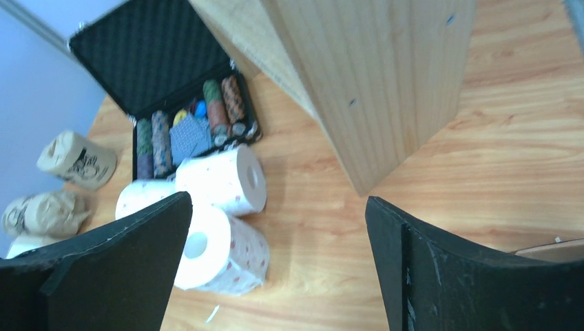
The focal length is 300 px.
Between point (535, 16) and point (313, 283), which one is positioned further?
point (535, 16)

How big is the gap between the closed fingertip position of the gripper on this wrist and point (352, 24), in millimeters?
158

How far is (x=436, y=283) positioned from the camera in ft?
0.255

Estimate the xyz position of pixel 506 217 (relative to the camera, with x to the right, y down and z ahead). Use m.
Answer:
(0.280, 0.069, 0.377)

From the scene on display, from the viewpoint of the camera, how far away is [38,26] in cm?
78.5

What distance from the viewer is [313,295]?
16.67 inches

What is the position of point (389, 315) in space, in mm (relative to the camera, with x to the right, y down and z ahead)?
(38, 58, 112)

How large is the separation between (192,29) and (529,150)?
650 mm

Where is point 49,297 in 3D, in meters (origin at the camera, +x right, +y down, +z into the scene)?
(-0.050, 0.028, 0.062)

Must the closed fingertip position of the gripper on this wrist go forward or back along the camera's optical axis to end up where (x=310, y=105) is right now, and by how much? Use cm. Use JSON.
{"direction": "forward", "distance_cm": 11.9}

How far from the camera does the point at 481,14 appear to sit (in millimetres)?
525

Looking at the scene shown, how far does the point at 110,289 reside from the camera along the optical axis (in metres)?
0.083

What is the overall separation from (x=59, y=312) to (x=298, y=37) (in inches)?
7.76

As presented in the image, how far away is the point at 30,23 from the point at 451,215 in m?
1.070

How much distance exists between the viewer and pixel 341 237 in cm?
44.5

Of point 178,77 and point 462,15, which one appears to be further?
point 178,77

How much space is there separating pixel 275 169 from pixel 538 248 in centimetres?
38.0

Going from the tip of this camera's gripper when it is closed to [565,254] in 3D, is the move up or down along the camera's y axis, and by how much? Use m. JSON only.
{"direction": "down", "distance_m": 0.060}

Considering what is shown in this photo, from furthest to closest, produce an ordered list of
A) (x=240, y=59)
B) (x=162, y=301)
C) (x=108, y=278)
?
(x=240, y=59)
(x=162, y=301)
(x=108, y=278)

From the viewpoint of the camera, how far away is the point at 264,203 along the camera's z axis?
519mm

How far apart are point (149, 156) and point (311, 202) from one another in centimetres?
37.9

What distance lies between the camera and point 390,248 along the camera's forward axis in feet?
0.369

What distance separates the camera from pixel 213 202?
0.456m

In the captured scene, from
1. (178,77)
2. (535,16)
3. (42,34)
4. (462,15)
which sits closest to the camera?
(462,15)

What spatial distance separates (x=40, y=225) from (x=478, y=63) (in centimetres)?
88.4

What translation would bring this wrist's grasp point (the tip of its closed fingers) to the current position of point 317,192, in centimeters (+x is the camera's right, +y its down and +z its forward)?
(5.4, 2.9, 34.4)

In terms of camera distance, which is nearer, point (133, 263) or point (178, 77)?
point (133, 263)
